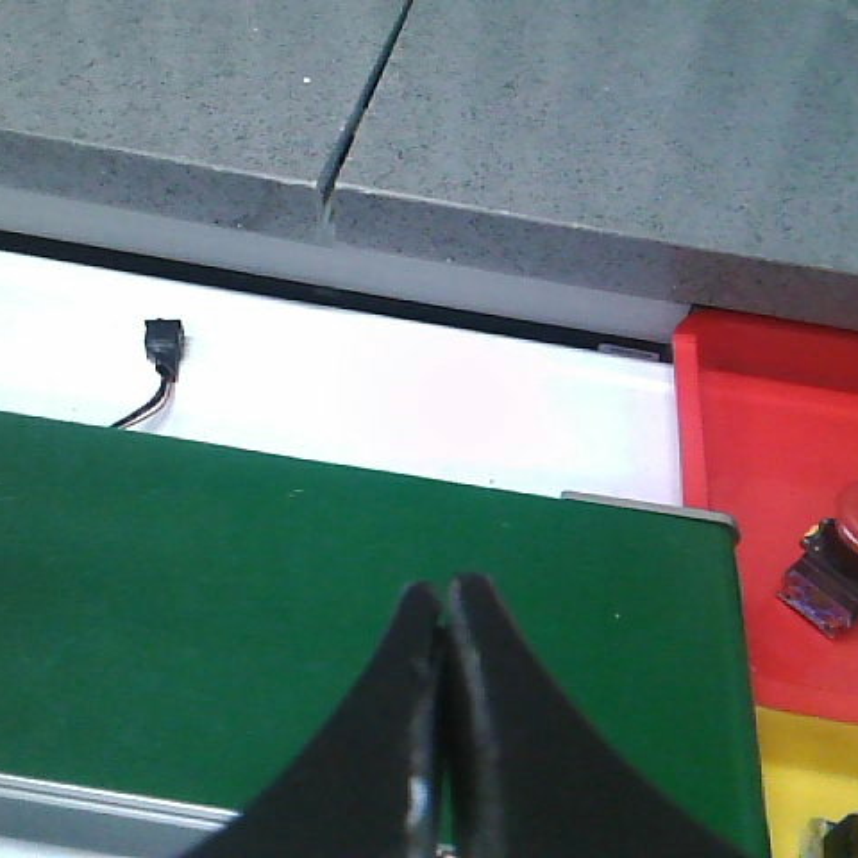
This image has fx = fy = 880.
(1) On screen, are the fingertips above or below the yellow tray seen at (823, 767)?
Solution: above
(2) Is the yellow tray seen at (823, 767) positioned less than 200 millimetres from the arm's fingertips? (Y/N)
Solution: N
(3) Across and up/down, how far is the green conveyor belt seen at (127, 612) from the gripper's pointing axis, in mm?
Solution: left by 122 millimetres / down by 117 millimetres
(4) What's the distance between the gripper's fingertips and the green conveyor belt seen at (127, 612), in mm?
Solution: 251 millimetres
